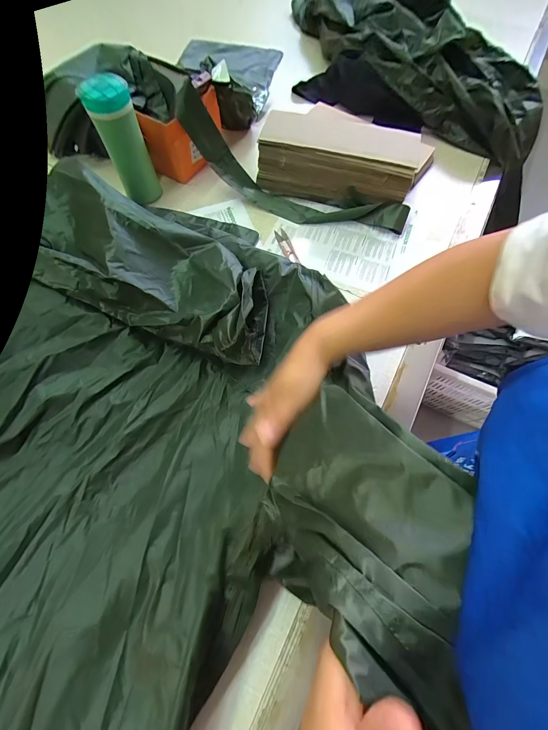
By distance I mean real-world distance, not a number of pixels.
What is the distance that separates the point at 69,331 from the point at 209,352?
198 millimetres

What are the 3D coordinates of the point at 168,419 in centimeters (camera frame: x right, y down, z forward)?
(-15.3, 8.0, 44.7)

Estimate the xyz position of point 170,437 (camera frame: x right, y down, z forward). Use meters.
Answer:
(-0.148, 0.104, 0.440)

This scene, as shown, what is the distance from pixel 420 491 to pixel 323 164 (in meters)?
0.602

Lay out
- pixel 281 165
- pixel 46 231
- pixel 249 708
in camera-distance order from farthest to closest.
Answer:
pixel 281 165, pixel 46 231, pixel 249 708

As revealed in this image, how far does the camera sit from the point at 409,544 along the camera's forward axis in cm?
18.6

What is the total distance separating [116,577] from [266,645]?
192 mm

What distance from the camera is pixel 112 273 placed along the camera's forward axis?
0.437 metres

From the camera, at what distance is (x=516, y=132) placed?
30.55 inches

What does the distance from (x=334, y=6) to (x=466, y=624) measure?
111.6 cm

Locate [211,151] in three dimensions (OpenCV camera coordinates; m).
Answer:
(-0.120, -0.409, 0.588)

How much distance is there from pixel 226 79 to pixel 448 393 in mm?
1157

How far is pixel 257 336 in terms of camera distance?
478mm

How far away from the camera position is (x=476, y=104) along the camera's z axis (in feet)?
2.336

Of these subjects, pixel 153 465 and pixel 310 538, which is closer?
pixel 310 538

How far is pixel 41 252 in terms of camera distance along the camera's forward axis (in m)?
0.432

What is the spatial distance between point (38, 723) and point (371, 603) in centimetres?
40.5

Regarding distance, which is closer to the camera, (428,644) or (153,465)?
(428,644)

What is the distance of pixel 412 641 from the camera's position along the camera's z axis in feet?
0.532

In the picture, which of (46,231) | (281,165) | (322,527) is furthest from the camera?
(281,165)

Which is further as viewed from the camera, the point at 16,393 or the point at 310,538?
the point at 16,393

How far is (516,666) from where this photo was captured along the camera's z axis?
0.407ft

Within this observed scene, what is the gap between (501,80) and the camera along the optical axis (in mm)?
783
